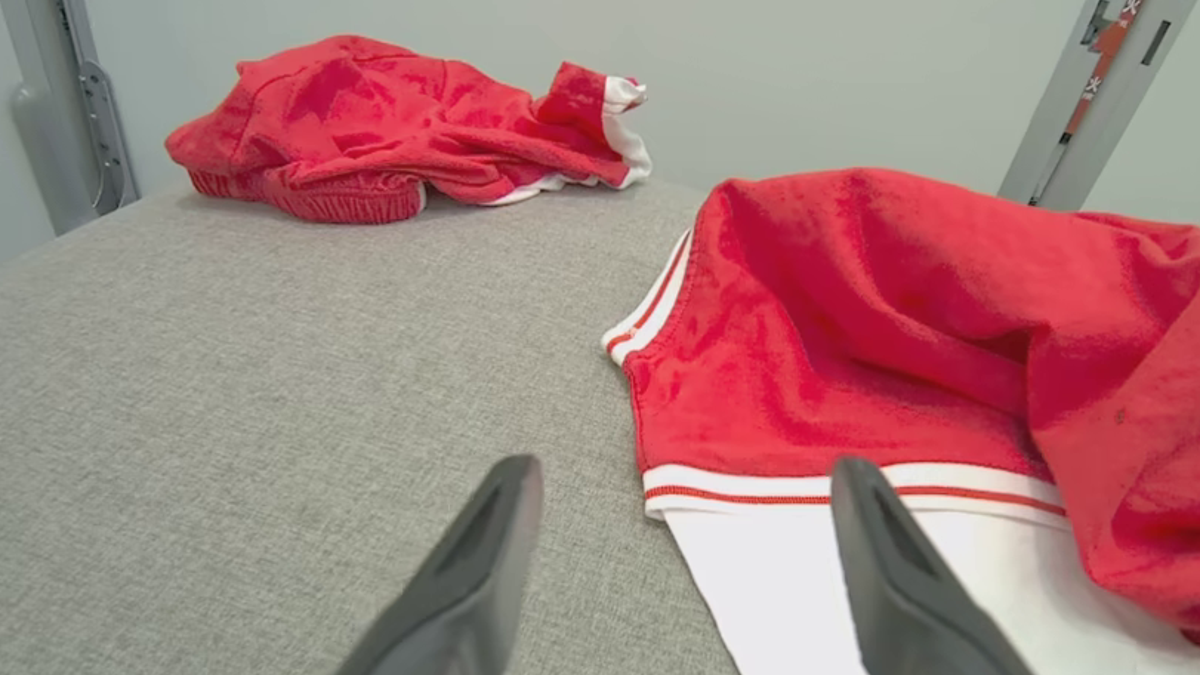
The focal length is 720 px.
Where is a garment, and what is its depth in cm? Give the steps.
Location: (349, 122)
Edge pixels: (178, 129), (628, 129)
Size in pixels = 628 - 178 = 450 px
Physical size ≈ 21.4 cm
Distance = focal length · physical size / size in pixels = 720 · 21.4 / 450 = 34.2 cm
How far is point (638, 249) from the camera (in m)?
0.355
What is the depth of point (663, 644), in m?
0.193
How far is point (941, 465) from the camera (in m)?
0.243
